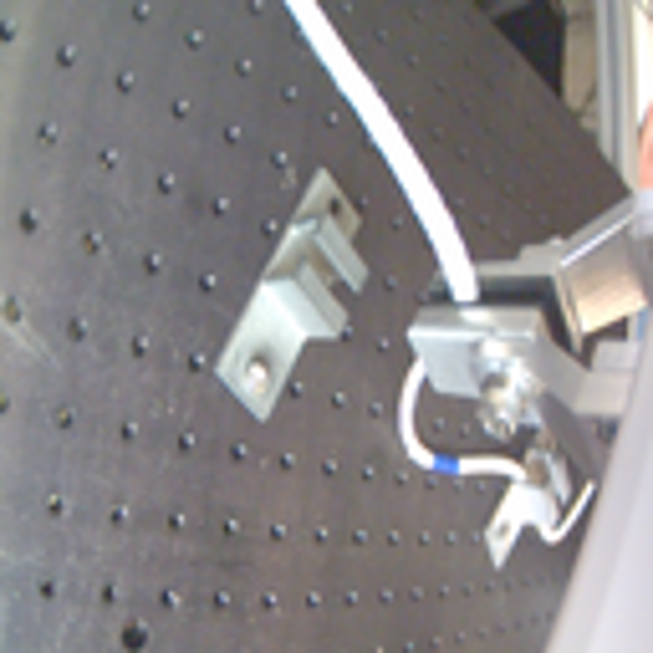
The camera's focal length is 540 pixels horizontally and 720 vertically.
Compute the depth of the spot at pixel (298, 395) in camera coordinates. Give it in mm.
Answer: 242 millimeters
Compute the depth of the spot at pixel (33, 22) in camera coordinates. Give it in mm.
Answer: 170 millimeters
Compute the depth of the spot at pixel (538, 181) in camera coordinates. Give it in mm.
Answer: 370 millimeters
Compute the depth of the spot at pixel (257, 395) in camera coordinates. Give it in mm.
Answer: 225 millimeters
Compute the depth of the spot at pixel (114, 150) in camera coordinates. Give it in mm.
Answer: 191 millimeters
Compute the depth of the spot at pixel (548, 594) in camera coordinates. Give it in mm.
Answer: 383 millimeters
